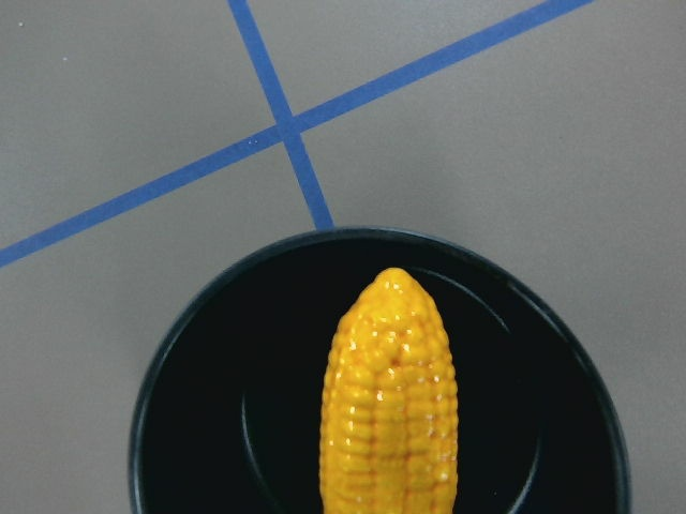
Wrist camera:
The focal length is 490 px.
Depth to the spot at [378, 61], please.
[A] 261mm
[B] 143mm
[A]
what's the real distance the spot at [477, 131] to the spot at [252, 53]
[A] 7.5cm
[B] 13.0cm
[B]
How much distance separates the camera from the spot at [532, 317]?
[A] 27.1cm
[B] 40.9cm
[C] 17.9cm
[C]
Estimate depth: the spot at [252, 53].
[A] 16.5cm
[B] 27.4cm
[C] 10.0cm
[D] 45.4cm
[B]
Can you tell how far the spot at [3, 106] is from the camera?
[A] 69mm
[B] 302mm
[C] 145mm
[B]
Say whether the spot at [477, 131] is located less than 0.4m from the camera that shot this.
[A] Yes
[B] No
[A]
